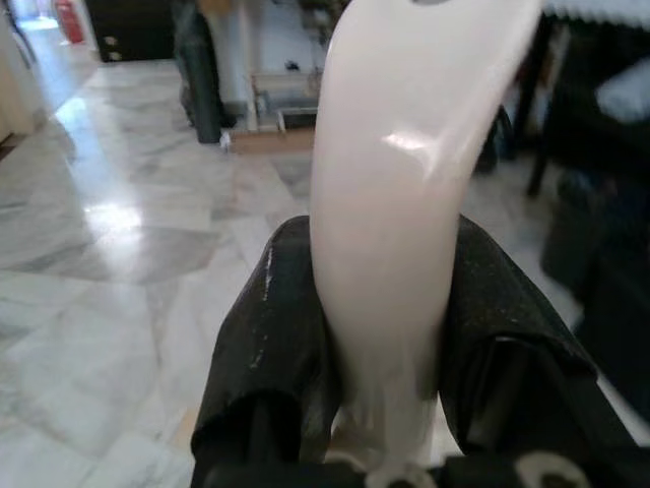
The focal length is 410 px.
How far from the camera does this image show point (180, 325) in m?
1.040

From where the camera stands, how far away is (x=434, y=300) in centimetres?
6.1

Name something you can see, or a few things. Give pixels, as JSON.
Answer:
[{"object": "dustpan handle", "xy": [406, 203]}]

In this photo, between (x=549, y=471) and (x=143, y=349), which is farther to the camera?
(x=143, y=349)

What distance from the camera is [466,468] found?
7.1 centimetres

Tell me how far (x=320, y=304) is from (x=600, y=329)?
1.056 m

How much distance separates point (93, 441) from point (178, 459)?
0.589 feet

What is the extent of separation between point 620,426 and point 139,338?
42.32 inches

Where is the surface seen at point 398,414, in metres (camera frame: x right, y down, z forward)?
(0.013, 0.030, 0.070)

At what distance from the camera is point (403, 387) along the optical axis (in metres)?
0.068

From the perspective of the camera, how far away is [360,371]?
2.56 inches

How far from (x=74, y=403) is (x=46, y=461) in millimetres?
111

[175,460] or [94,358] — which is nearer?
[175,460]

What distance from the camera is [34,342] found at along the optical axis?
99.7 centimetres

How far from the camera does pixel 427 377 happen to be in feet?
0.227

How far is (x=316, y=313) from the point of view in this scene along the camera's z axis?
0.202 ft

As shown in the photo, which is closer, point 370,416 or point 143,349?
point 370,416

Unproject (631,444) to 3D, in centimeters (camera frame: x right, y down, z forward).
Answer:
(5.9, 4.0, 8.0)
